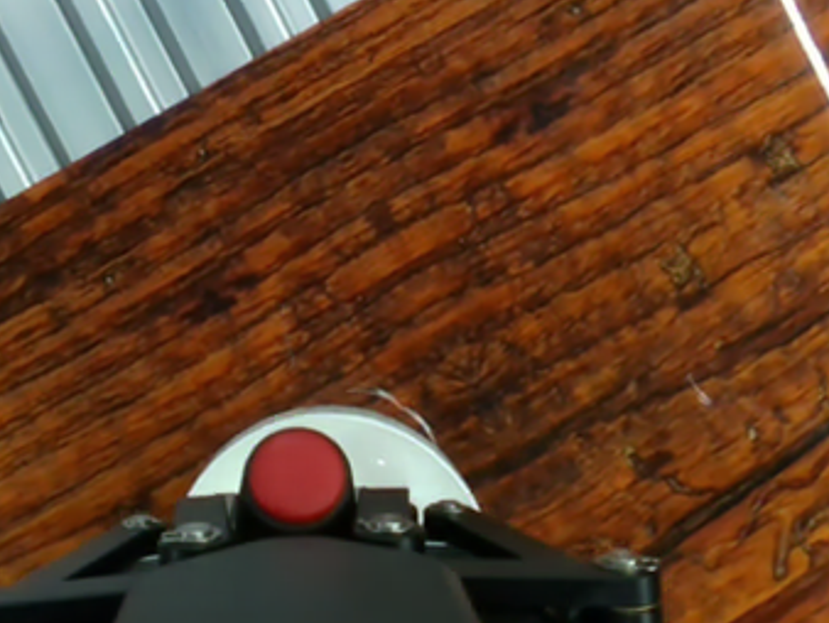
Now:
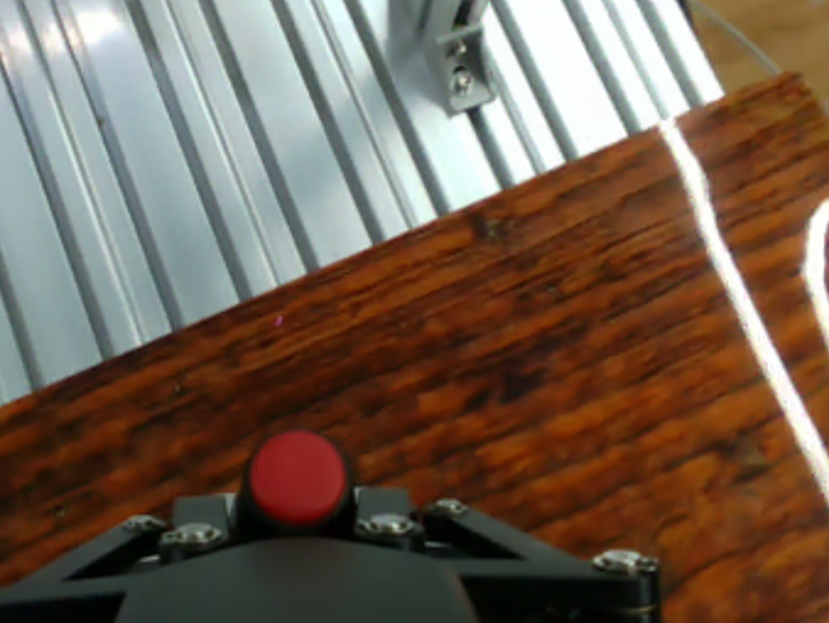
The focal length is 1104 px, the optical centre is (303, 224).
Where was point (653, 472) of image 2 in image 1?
[685, 184]
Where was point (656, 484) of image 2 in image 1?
[687, 195]
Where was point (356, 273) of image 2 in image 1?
[371, 15]
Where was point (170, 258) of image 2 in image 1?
[176, 18]
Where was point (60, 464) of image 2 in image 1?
[96, 236]
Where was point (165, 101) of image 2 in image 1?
out of view
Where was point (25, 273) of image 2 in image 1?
[30, 49]
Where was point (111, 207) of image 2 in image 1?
out of view
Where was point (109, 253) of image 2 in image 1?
[112, 19]
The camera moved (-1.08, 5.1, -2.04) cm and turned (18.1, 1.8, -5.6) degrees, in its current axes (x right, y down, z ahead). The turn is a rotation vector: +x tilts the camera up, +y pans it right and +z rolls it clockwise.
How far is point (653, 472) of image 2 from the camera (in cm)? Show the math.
Match in image 1: (685, 184)
Lens distortion: small
With the camera's turn undone = (685, 184) rotated by (-18.1, -1.8, 5.6) degrees = (647, 577)
Shift in y = 577 - 472 = 105 px
Pixels from centre = 577 - 224 = 353 px
Depth = (focal length * move down - pixels from centre * move ahead) / shift = (1104 * 5.1 - 353 * (-2.04)) / 105 = (5630.4 - (-720.12)) / 105 = 6350.52 / 105 = 60.5 cm
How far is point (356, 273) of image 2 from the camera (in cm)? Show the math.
Match in image 1: (371, 15)
Lens distortion: small
With the camera's turn undone = (371, 15) rotated by (-18.1, -1.8, 5.6) degrees = (338, 372)
Shift in y = 372 - 273 = 99 px
Pixels from centre = 372 - 224 = 148 px
Depth = (focal length * move down - pixels from centre * move ahead) / shift = (1104 * 5.1 - 148 * (-2.04)) / 99 = (5630.4 - (-301.92)) / 99 = 5932.32 / 99 = 59.9 cm
